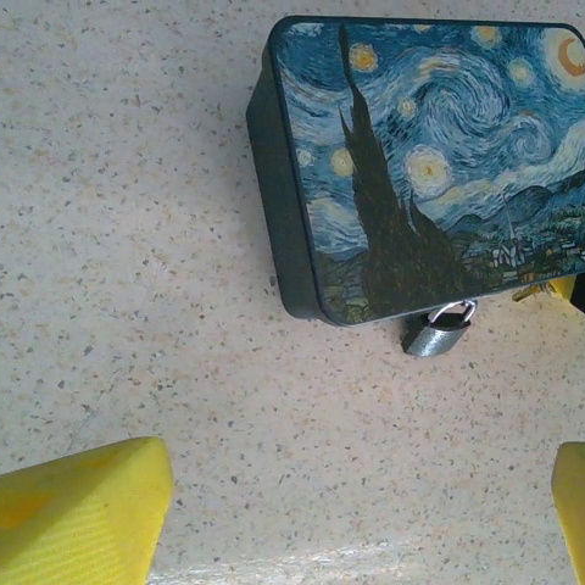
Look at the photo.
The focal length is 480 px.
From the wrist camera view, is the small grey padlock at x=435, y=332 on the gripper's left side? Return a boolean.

False

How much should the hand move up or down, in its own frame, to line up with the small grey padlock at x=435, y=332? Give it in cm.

Down: 6.5 cm.

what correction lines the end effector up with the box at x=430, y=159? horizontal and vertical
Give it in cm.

Right: 3.0 cm, up: 3.0 cm.

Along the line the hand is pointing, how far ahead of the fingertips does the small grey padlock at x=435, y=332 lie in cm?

15.5 cm.

